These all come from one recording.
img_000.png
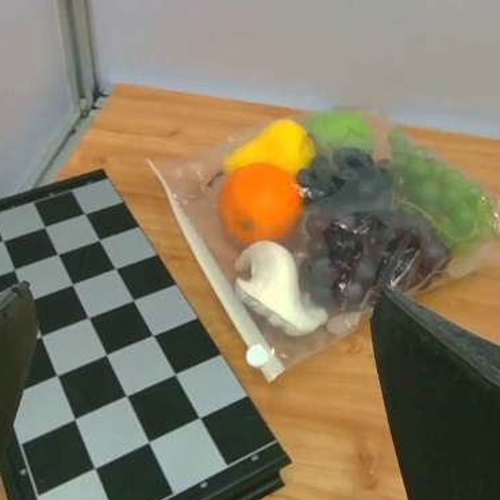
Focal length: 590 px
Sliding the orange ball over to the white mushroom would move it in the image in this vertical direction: down.
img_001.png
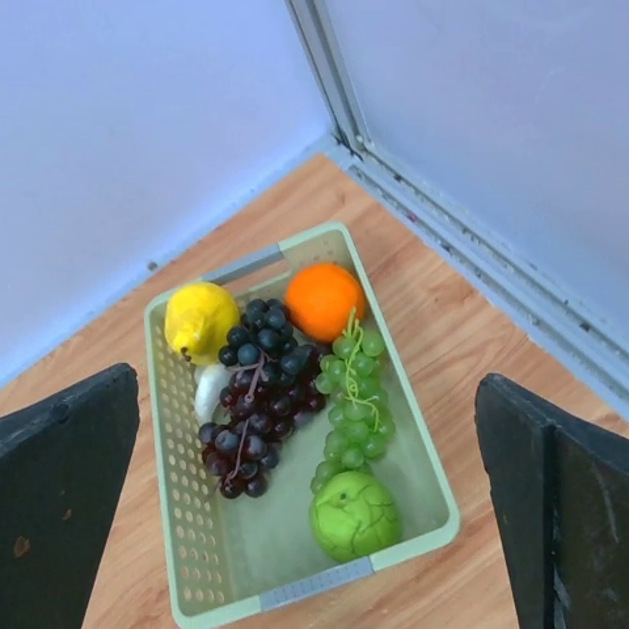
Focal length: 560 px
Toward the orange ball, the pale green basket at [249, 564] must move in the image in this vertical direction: up.
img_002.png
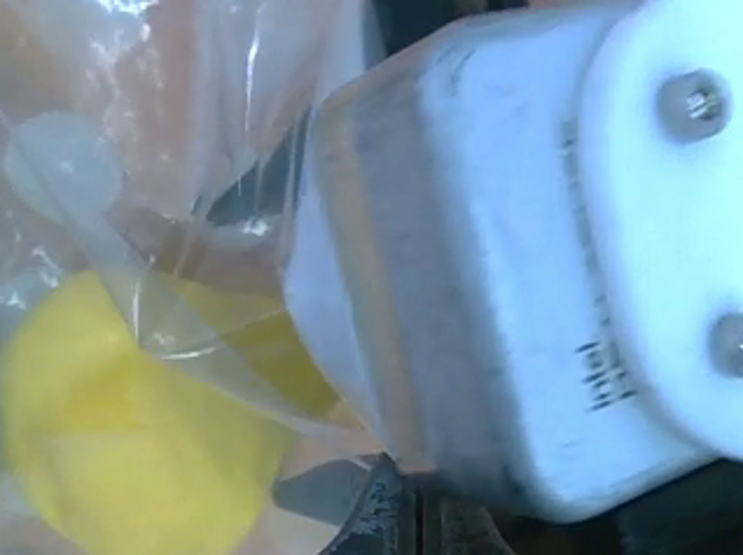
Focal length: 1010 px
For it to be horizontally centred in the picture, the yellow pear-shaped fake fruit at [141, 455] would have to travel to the right.
